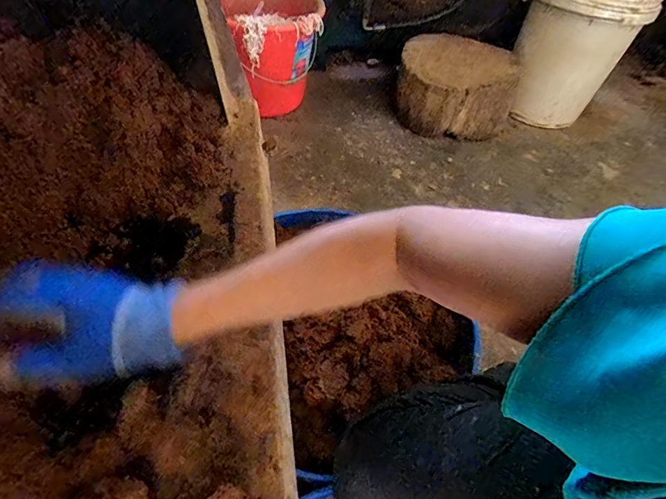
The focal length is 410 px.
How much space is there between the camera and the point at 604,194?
3.546 ft

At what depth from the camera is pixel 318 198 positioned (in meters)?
1.01

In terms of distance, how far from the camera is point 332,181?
1037 millimetres

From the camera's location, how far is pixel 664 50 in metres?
1.23

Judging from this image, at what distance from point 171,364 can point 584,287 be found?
277mm

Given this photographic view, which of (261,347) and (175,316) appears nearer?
(175,316)

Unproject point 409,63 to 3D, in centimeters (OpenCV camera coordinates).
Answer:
(23.6, -58.6, 129.0)

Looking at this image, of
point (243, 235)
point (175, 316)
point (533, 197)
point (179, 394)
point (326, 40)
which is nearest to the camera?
point (175, 316)

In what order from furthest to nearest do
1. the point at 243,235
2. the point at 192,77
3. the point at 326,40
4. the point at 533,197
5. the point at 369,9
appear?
the point at 326,40 → the point at 369,9 → the point at 533,197 → the point at 192,77 → the point at 243,235

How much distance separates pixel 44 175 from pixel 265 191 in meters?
0.26

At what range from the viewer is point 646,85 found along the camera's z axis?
1389 mm

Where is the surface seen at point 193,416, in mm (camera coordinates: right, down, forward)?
(-122, 146, 349)

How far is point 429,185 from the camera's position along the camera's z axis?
3.465 feet

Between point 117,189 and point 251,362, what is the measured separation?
28.1cm

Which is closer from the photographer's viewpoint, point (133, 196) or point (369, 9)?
point (133, 196)

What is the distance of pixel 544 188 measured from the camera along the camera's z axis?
109.7 centimetres

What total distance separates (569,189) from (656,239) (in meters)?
1.04

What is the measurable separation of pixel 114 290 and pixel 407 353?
1.286ft

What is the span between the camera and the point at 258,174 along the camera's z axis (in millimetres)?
545

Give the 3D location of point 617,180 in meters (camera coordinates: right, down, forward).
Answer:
(0.710, -0.172, 1.053)

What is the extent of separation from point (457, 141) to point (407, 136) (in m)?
0.14

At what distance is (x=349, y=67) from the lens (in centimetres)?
144.7
